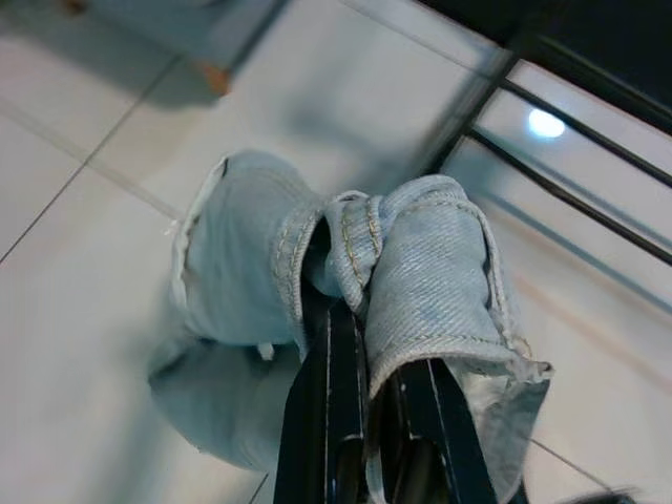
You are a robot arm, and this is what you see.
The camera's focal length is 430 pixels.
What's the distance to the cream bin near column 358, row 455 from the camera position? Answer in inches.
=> No cream bin visible.
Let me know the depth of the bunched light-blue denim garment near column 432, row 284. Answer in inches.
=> Around 3.3 inches.
